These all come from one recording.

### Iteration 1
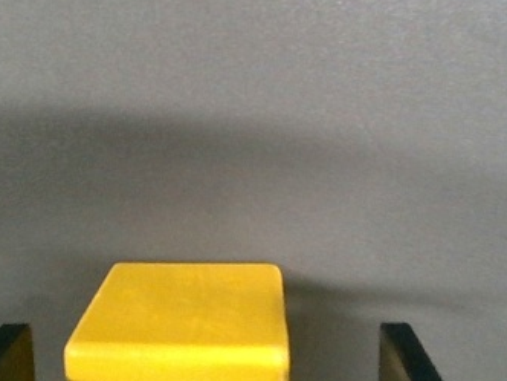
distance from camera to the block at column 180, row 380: 128 mm
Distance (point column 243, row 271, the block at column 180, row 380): 47 mm
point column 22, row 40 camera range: 159 mm

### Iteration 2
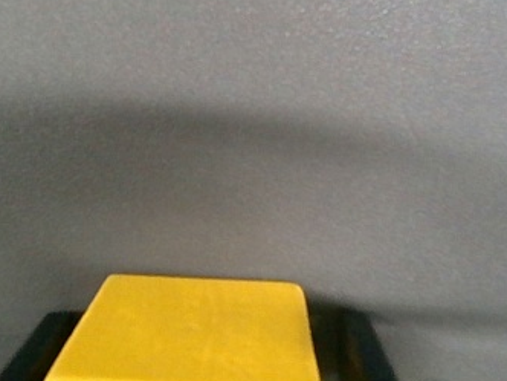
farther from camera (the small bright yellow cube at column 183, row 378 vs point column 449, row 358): Point column 449, row 358
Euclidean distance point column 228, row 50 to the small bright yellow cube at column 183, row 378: 73 mm

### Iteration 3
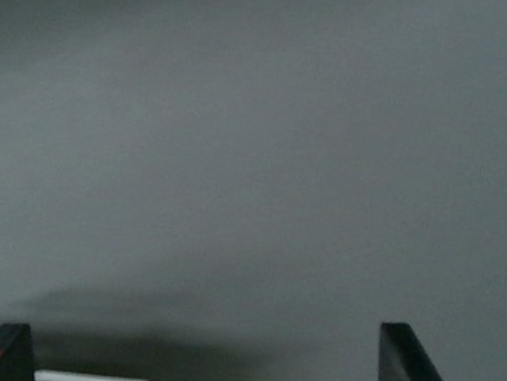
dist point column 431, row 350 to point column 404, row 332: 470 mm
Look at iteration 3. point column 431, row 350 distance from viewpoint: 583 mm
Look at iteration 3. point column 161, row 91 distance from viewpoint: 566 mm
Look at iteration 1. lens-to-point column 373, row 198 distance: 173 mm
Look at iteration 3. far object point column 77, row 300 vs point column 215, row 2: Point column 77, row 300
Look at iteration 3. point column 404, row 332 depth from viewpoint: 147 mm
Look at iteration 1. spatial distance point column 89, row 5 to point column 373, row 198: 97 mm
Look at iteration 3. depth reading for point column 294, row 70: 541 mm
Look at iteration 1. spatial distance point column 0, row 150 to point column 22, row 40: 32 mm
